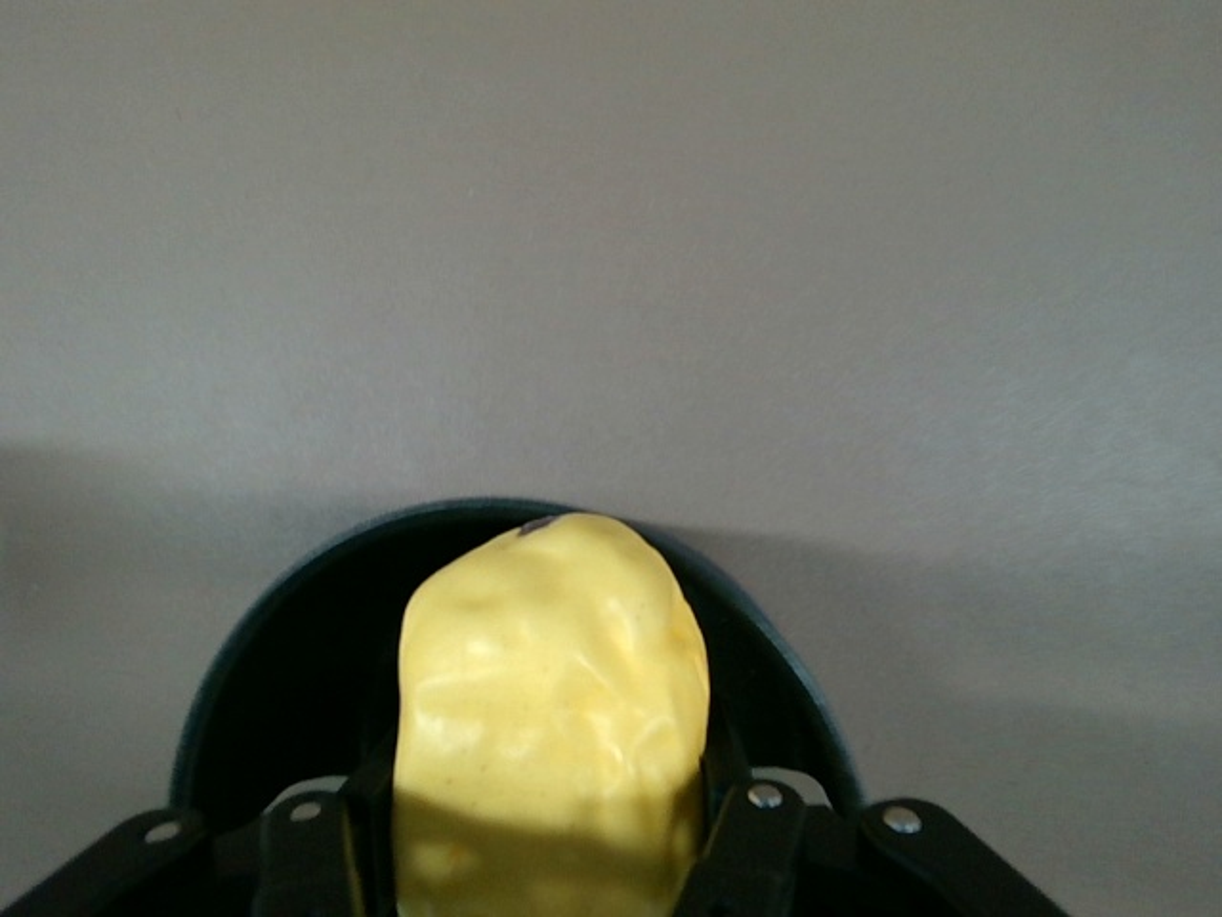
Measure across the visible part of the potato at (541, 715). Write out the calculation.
True size ≈ 5.3 cm
Opposite edges: (400, 715), (707, 715)
Size in pixels = 707 − 400 = 307 px
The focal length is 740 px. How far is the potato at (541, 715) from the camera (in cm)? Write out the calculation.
Depth = focal length × true size / size in pixels = 740 × 5.3 / 307 = 12.8 cm
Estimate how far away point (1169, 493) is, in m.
0.225
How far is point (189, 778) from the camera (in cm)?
15.9
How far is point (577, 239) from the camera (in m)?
0.264
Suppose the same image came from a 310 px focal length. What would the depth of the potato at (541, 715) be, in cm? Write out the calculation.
Depth = focal length × true size / size in pixels = 310 × 5.3 / 307 = 5.4 cm
